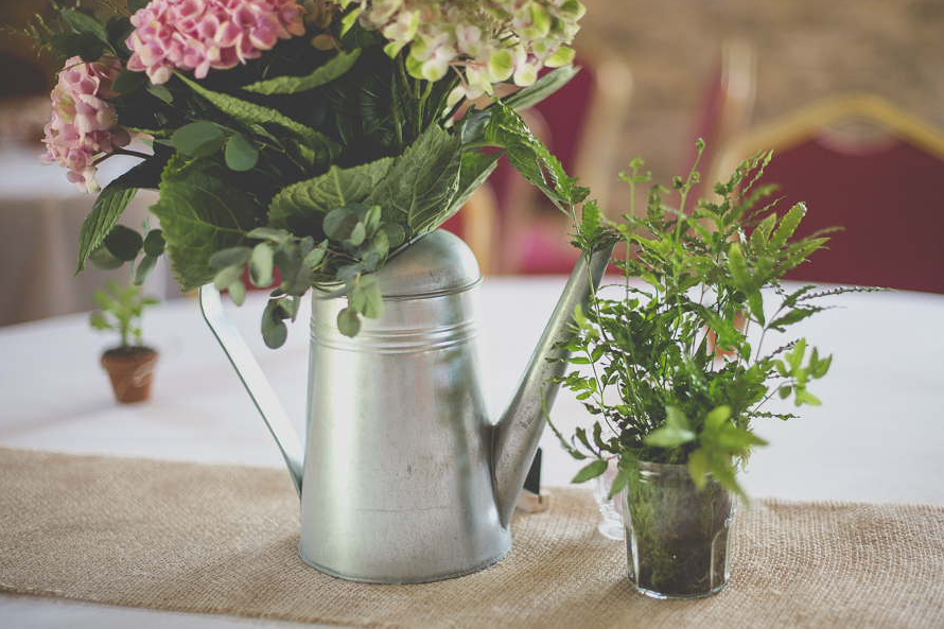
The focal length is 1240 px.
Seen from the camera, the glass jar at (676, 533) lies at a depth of 80.0 cm.
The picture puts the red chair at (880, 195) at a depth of 189.6 cm.
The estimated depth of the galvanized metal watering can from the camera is 83.6 cm.
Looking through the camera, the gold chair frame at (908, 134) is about 188.3 cm away.
